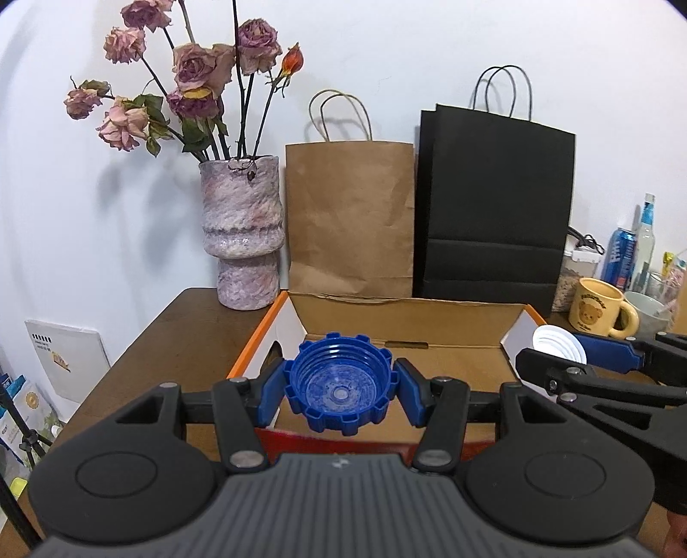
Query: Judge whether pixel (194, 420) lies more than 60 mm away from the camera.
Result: yep
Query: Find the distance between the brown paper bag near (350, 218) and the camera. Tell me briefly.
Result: The depth is 489 mm.
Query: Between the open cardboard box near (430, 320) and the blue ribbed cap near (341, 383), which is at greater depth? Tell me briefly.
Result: It would be the open cardboard box.
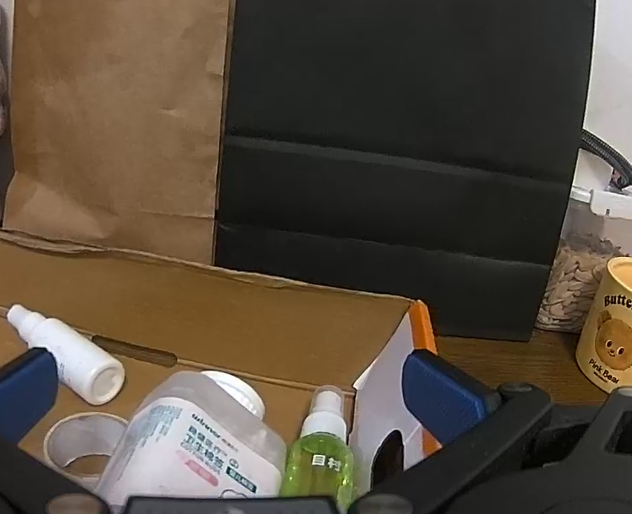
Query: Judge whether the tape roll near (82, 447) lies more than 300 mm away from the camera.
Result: nope
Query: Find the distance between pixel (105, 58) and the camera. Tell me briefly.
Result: The depth is 373 mm.
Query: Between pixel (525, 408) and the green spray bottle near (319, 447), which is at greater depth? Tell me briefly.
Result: It would be the green spray bottle near (319, 447).
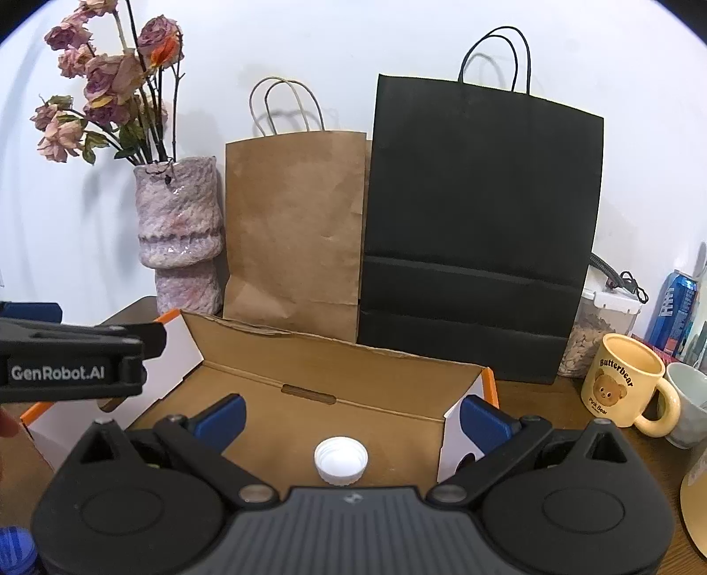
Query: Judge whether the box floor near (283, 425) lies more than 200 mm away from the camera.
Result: yep
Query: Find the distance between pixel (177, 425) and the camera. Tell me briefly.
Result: The depth is 81 mm.
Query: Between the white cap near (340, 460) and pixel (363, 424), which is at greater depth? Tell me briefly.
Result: It would be pixel (363, 424).
